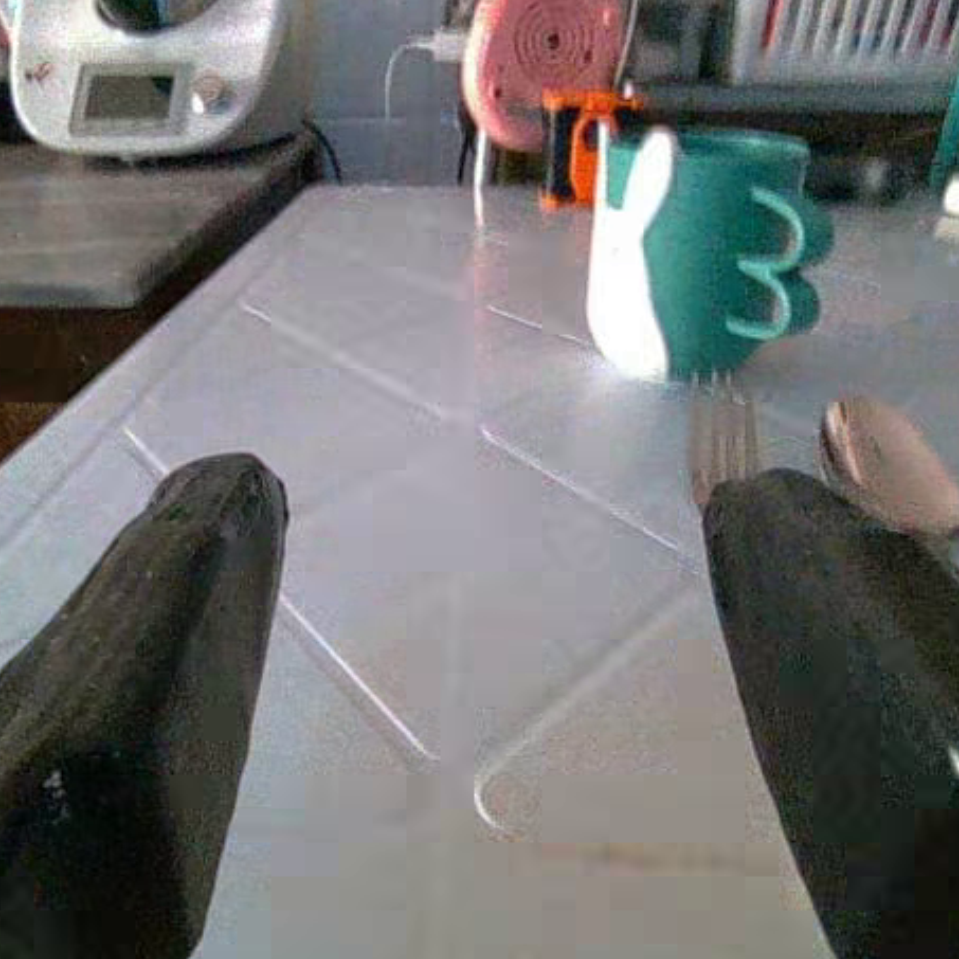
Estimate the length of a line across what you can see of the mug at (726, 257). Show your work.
Actual size ≈ 9.1 cm
Edges: (590, 251), (817, 262)
Size in the image = √((817 − 590)² + (262 − 251)²) = 227 px
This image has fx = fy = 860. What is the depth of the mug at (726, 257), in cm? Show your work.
Depth = focal length × actual size / size in the image = 860 × 9.1 / 227 = 34.5 cm
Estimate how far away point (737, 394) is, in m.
0.35
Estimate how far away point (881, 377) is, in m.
0.37
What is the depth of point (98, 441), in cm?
32.1
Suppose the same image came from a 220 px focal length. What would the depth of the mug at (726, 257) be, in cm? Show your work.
Depth = focal length × actual size / size in the image = 220 × 9.1 / 227 = 8.8 cm
